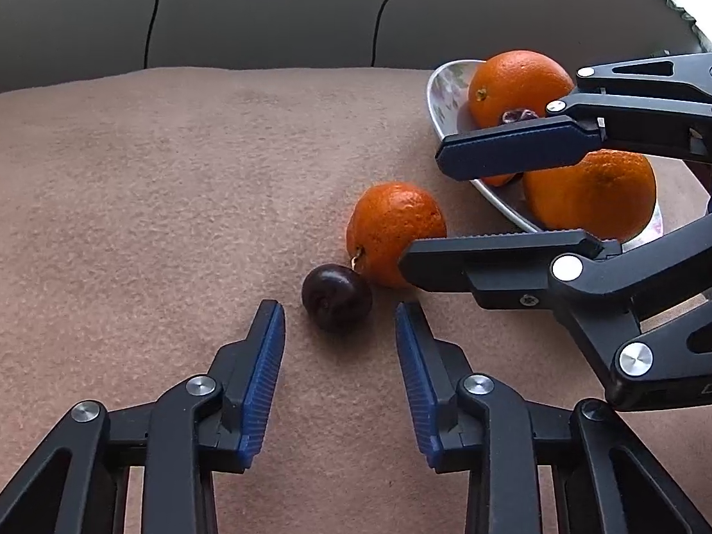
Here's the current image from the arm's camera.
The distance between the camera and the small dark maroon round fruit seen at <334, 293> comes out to 13.3 cm.
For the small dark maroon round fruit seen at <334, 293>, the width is 2.3 cm.
